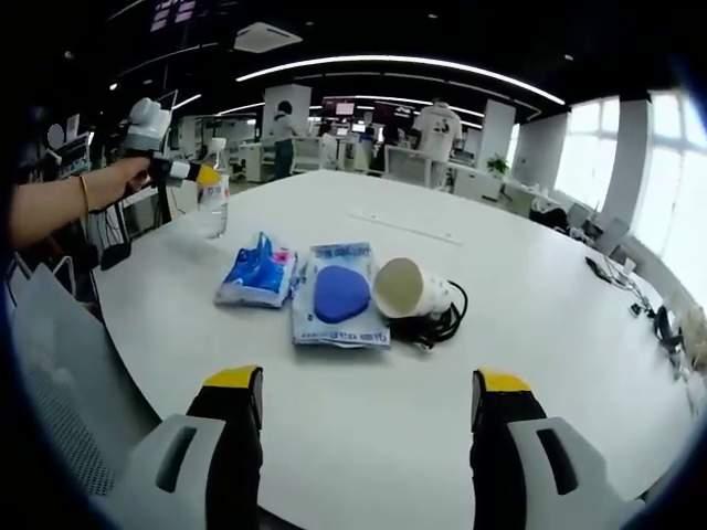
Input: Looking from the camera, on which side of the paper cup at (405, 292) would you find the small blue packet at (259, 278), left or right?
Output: left
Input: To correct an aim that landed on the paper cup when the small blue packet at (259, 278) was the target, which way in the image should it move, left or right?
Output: left
